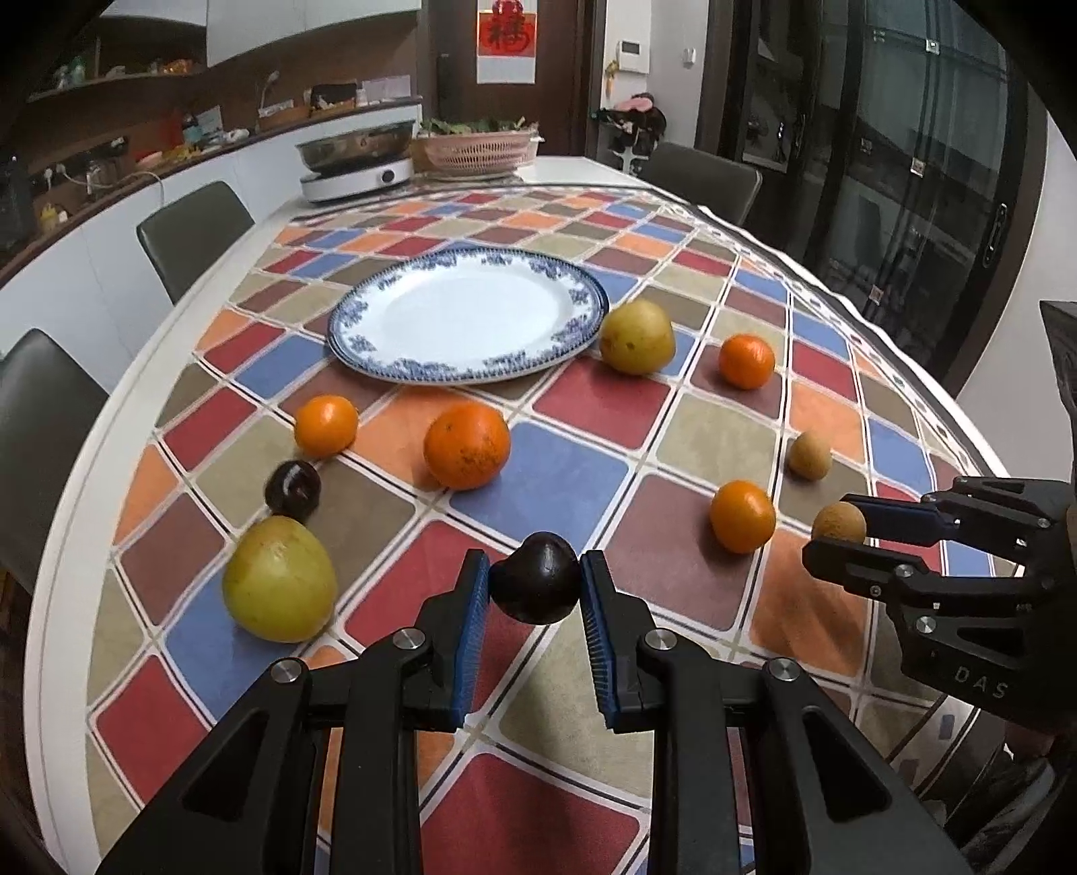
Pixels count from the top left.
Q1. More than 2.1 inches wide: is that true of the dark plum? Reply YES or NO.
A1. NO

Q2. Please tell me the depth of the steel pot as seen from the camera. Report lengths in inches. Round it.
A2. about 22 inches

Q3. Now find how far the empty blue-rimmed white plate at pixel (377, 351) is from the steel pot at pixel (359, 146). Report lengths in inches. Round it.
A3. about 25 inches

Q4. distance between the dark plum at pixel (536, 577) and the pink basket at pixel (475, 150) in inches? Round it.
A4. about 32 inches

